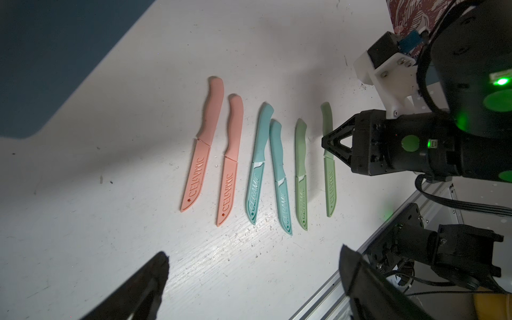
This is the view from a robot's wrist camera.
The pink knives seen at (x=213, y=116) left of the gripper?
Yep.

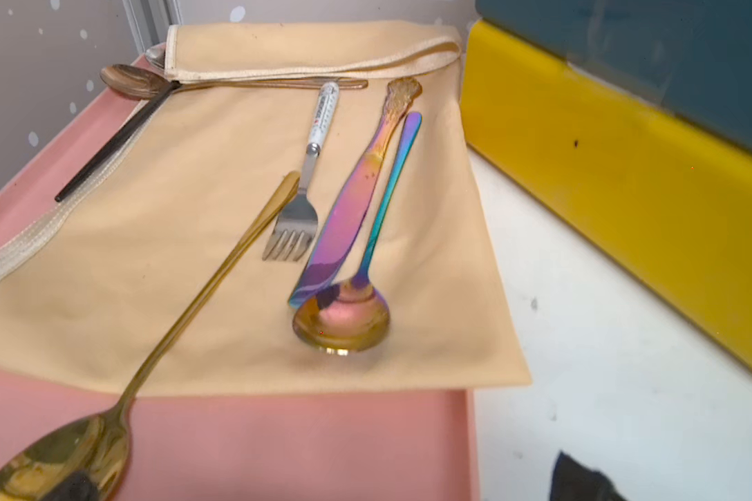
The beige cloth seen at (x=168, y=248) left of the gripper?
Yep.

